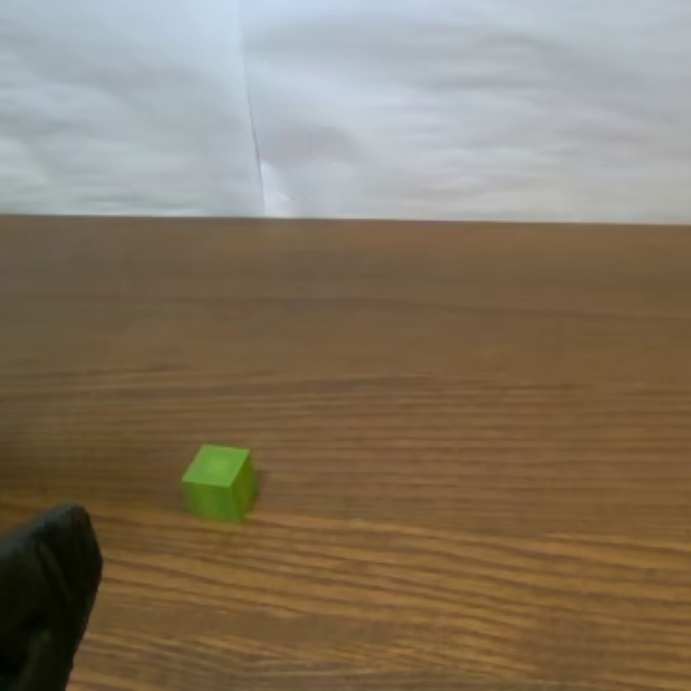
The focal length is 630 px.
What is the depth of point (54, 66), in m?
0.598
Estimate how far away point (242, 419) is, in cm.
38.9
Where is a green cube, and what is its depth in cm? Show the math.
Pixel: (219, 482)
Edges: (181, 483), (256, 483)
Size in the image = 256 − 181 = 75 px
True size ≈ 3.7 cm
Depth = focal length × true size / size in the image = 630 × 3.7 / 75 = 31.1 cm
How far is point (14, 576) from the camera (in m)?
0.078
